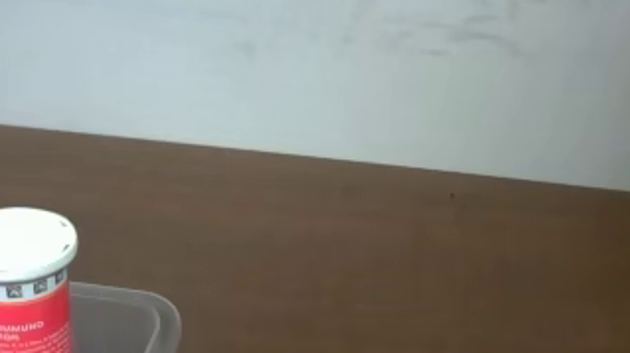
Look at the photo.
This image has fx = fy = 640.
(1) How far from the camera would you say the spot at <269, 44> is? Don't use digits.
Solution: Twenty-three inches.
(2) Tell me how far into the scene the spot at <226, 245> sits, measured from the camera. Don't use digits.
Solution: Nineteen inches.
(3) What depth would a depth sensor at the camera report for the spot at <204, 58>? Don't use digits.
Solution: Twenty-three inches.
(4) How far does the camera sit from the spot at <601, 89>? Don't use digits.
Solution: Twenty-three inches.
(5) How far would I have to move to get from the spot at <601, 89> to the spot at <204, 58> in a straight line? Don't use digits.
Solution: Fourteen inches.
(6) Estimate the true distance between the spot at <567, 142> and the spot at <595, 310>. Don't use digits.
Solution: Nine inches.
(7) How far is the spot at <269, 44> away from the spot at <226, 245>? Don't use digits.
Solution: Eight inches.
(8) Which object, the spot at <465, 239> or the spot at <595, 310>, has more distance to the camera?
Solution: The spot at <465, 239>.
